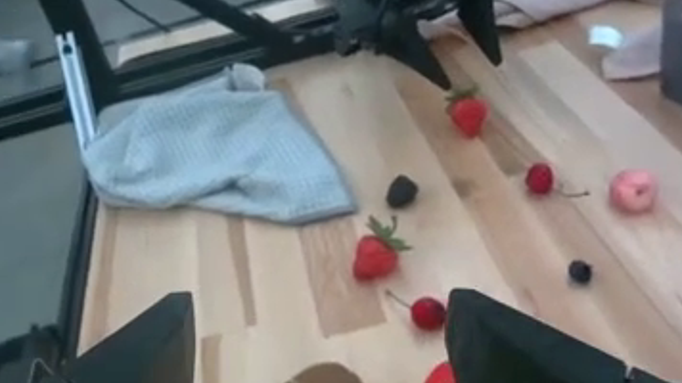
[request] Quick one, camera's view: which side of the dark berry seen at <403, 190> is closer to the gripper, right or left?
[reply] left
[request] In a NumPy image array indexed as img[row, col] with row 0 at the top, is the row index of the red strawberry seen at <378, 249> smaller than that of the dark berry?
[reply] no
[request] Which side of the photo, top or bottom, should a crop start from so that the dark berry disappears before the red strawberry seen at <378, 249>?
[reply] top
